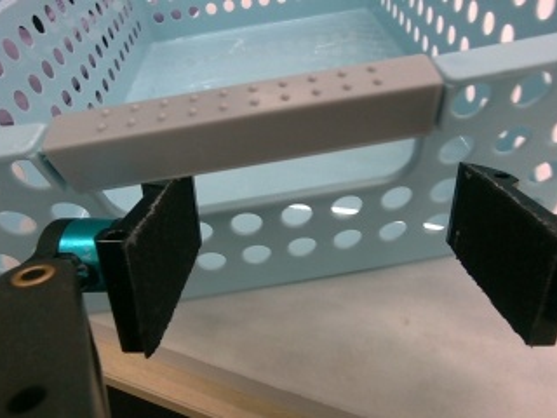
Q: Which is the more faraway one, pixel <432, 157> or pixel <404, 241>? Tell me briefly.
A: Of pixel <432, 157> and pixel <404, 241>, the more remote from the camera is pixel <404, 241>.
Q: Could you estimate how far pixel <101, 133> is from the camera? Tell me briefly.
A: Along the camera's viewing axis, pixel <101, 133> is 3.5 inches out.
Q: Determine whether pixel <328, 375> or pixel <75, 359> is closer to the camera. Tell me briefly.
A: Of pixel <328, 375> and pixel <75, 359>, nearest the camera position is pixel <75, 359>.
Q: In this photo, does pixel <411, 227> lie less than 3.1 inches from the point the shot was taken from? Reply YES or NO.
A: NO.
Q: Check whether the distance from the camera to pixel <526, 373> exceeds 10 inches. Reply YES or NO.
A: NO.
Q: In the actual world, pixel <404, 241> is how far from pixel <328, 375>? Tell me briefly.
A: The straight-line distance between pixel <404, 241> and pixel <328, 375> is 2.4 inches.
